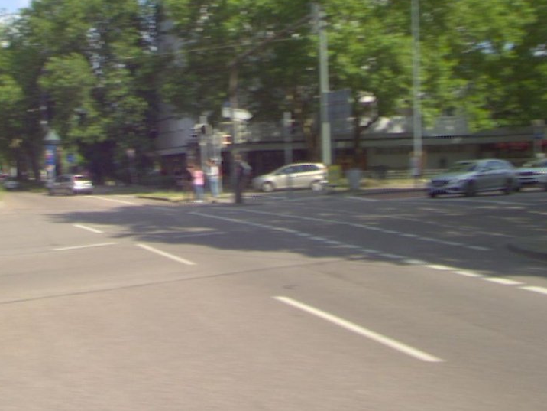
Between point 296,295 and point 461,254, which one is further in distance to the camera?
point 461,254

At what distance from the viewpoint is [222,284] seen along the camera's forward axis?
32.3 ft

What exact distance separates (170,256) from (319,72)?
107 ft

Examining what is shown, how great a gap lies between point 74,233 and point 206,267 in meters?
6.55

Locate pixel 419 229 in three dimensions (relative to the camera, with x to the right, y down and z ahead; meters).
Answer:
(3.18, 0.52, 17.80)

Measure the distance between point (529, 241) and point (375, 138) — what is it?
5557 cm

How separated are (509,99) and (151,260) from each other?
59.8m

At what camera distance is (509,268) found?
39.5 feet

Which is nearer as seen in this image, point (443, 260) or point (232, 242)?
point (443, 260)

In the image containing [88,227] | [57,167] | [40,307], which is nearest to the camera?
[40,307]

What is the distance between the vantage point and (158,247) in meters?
13.8

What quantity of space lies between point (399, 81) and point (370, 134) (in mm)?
26720

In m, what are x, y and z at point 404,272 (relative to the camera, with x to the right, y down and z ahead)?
(1.80, 0.91, 11.28)

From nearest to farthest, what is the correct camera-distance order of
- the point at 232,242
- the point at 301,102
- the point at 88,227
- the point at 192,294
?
the point at 192,294 < the point at 232,242 < the point at 88,227 < the point at 301,102

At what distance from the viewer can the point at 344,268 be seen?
1162cm

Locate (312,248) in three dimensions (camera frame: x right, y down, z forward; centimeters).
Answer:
(66, 75, 1425)

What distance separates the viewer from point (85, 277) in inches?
405

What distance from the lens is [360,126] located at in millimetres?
62861

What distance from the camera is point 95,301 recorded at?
8.38 m

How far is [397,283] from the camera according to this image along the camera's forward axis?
10.3 meters

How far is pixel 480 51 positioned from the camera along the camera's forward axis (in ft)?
178

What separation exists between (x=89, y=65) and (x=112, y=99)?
13.6ft
